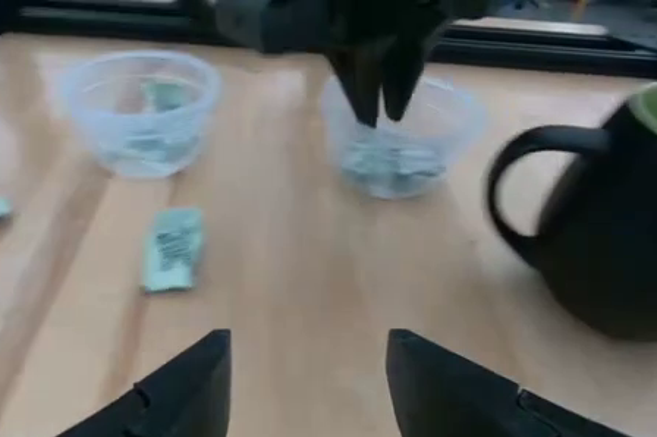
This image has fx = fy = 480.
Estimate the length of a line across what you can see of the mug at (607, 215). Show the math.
Actual span ≈ 10.3 cm
Opposite edges: (607, 119), (607, 335)
Span in the image = 335 - 119 = 216 px
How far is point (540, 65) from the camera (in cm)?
50.3
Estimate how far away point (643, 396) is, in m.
0.219
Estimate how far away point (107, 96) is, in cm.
35.6
